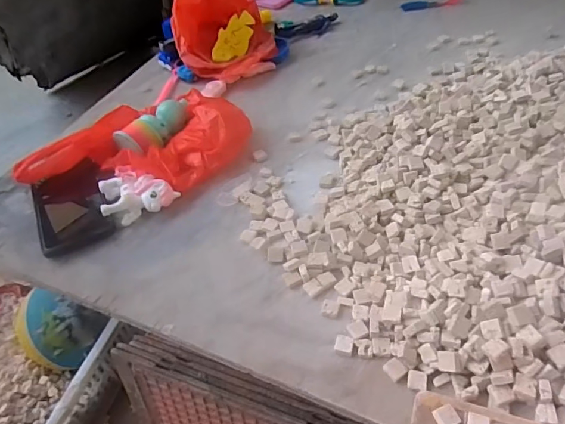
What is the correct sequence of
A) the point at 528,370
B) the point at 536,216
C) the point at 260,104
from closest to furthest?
the point at 528,370 < the point at 536,216 < the point at 260,104

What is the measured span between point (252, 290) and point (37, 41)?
1.363 metres

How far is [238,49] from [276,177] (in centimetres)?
31.1

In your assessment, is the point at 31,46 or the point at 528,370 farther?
the point at 31,46

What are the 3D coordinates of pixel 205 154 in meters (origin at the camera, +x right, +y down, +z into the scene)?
(-0.095, -0.072, 0.572)

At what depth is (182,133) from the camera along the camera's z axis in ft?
1.976

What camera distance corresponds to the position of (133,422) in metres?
0.892

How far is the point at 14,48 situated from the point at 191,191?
115.9cm

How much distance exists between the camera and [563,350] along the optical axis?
349mm

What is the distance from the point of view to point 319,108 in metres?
0.679

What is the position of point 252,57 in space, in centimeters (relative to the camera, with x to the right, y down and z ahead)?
(-4.9, -25.2, 75.2)

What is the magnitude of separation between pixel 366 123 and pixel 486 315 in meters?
0.309

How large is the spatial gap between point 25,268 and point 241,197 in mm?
254

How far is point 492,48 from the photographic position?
734 mm

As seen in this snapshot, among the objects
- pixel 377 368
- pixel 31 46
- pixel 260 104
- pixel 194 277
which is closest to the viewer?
pixel 377 368

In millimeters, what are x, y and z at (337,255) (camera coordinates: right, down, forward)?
(55, 44, 462)

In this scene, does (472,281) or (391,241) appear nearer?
(472,281)

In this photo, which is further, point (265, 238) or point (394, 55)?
point (394, 55)

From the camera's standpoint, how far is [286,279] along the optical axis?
1.511ft

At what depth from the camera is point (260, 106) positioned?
0.691m

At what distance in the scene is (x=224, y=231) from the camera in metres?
0.519

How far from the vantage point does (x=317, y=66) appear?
2.464 feet

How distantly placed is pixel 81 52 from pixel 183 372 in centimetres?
148.9
